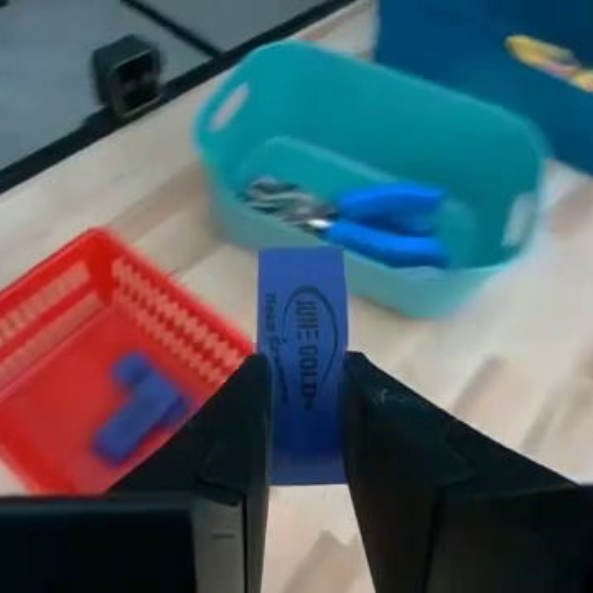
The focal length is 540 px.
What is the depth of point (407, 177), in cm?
40.8
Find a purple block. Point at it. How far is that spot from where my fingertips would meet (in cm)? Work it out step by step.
Where the fingertips would meet: at (313, 384), depth ~ 10.9 cm
Purple block: at (302, 382), depth ~ 10.7 cm
Ahead = object depth - fingertip depth = 10.7 - 10.9 = -0.2 cm
Right of the fingertips ~ -0.2 cm
Down from the fingertips ~ -0.1 cm
Straight-line distance = sqrt(ahead**2 + right**2 + down**2) = sqrt((-0.2)**2 + (-0.2)**2 + (-0.1)**2) = 0.3 cm
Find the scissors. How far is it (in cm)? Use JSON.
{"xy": [373, 218], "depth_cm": 35.2}
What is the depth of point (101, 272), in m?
0.30
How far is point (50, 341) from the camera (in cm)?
30.2
